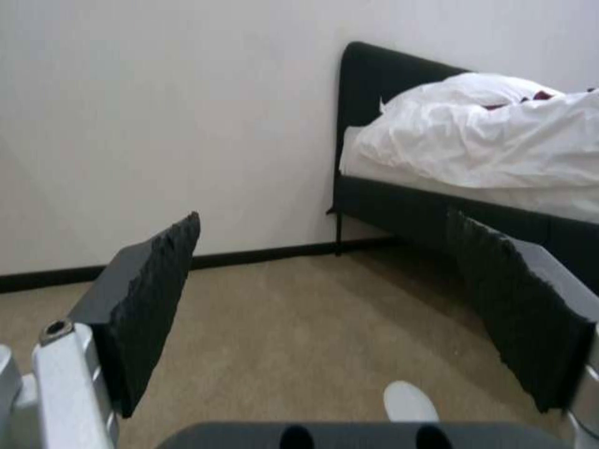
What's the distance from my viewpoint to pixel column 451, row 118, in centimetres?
Its depth is about 104.4 centimetres.

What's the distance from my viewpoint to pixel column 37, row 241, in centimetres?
Its depth is about 112.0 centimetres.

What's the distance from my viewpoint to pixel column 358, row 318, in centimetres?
Its depth is about 104.8 centimetres.

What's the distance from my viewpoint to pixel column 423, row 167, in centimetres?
Its depth is about 108.7 centimetres.

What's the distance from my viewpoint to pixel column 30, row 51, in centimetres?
Its depth is about 106.2 centimetres.

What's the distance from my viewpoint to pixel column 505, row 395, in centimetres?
Its depth is about 73.8 centimetres.

